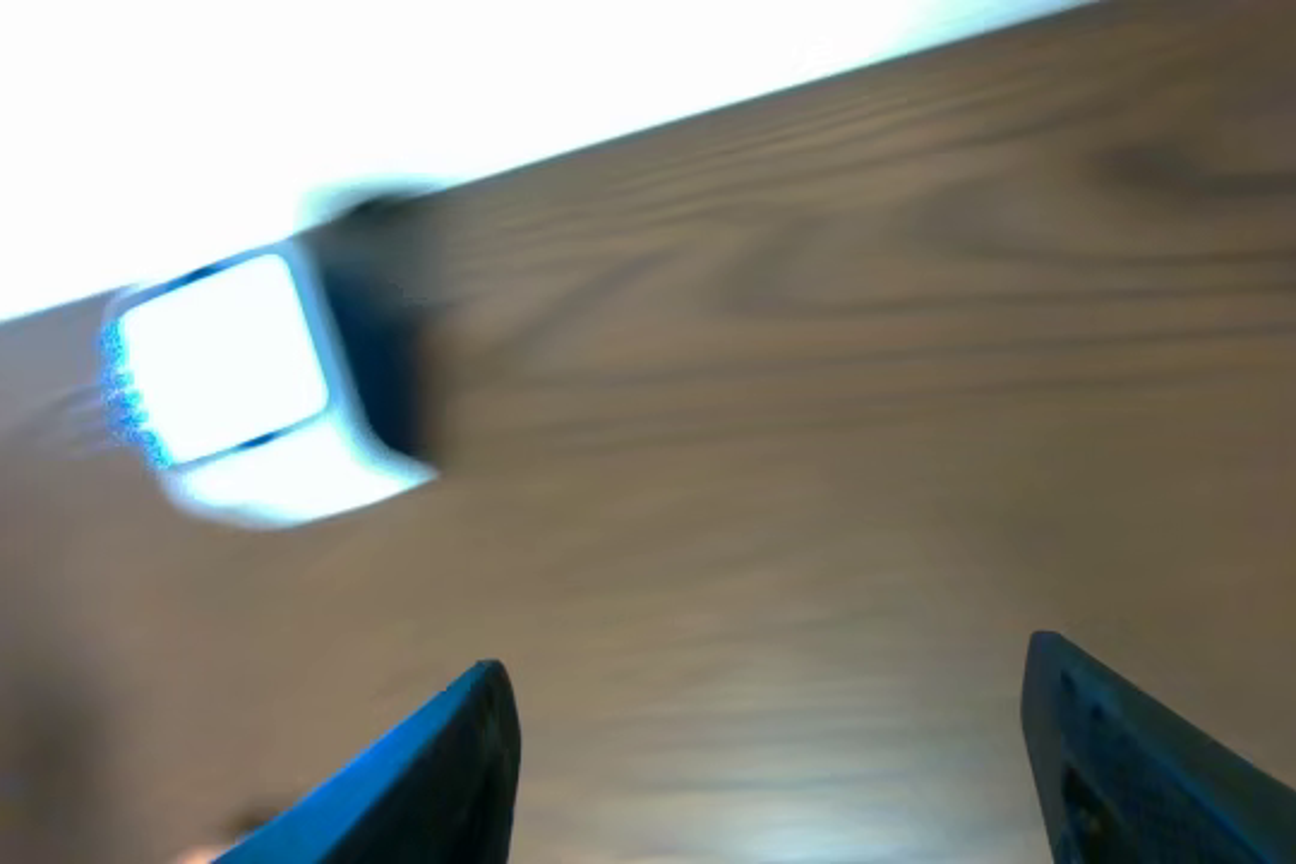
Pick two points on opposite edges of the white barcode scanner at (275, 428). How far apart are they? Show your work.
Real span ≈ 12.3 cm
Edges: (227, 260), (302, 520)
Span in pixels = √((302 - 227)² + (520 - 260)²) = 271 px
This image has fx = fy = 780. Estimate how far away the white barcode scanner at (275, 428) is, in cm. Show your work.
Depth = focal length × real span / span in pixels = 780 × 12.3 / 271 = 35.4 cm
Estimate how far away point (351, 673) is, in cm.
38.0
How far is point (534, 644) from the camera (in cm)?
35.1
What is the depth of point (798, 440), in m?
0.327
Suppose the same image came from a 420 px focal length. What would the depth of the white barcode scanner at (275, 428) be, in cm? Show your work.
Depth = focal length × real span / span in pixels = 420 × 12.3 / 271 = 19.1 cm
